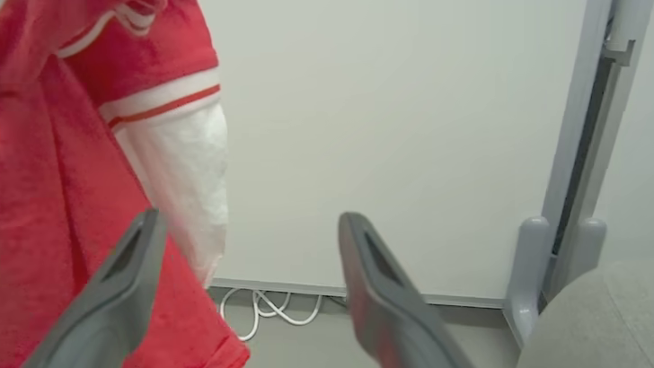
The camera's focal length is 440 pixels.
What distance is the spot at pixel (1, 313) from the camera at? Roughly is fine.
It's about 152 mm away.
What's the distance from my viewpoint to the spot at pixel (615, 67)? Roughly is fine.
Approximately 647 mm.
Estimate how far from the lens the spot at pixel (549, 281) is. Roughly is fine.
Depth: 795 mm.
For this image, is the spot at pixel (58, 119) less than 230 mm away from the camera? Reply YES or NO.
YES
